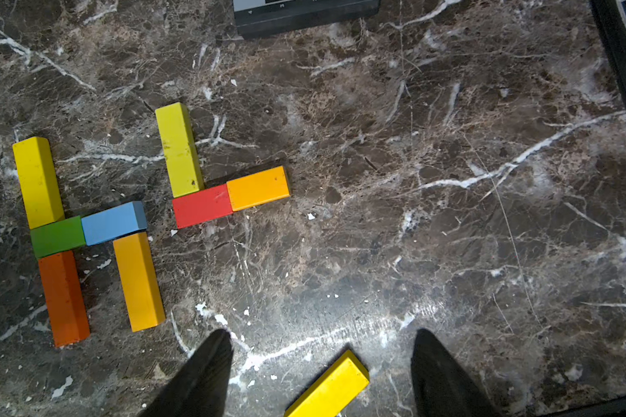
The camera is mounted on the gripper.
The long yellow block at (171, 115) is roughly 3.3 centimetres across.
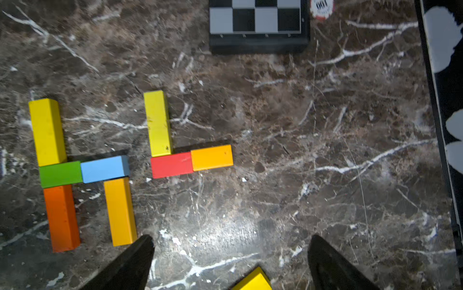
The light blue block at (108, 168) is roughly 2.9 centimetres across.
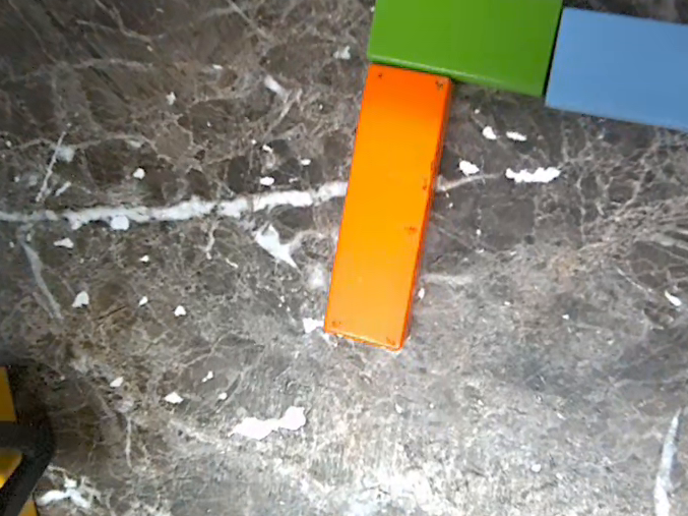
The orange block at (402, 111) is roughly 2.8 centimetres across.
